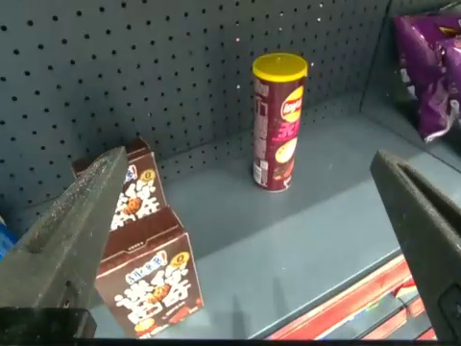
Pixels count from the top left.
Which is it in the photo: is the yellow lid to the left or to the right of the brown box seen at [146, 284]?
Right.
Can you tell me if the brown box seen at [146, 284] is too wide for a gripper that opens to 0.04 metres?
Yes.
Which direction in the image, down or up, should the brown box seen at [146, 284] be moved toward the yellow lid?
Up.
